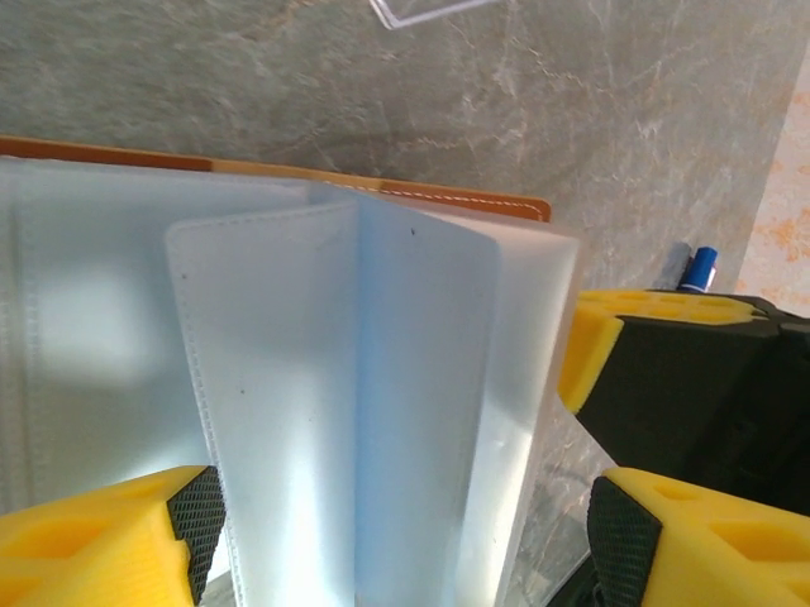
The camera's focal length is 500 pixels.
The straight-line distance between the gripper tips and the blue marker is 367 mm.
